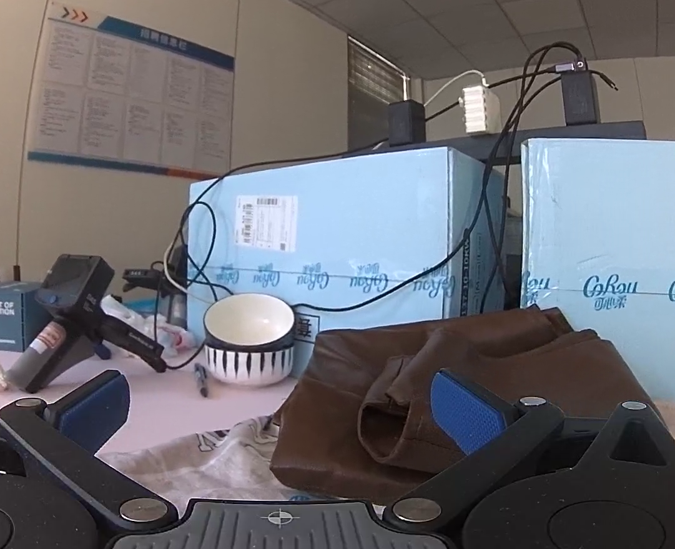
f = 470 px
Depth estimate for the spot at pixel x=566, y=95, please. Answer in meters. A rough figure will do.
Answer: 0.46 meters
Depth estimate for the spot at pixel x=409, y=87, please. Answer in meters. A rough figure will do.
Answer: 4.41 meters
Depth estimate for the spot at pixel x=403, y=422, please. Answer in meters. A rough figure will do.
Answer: 0.26 meters
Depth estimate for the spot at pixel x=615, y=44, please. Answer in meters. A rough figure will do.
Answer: 3.10 meters
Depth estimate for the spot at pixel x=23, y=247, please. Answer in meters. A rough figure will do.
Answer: 1.68 meters
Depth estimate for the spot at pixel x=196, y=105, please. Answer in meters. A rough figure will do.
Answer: 2.38 meters
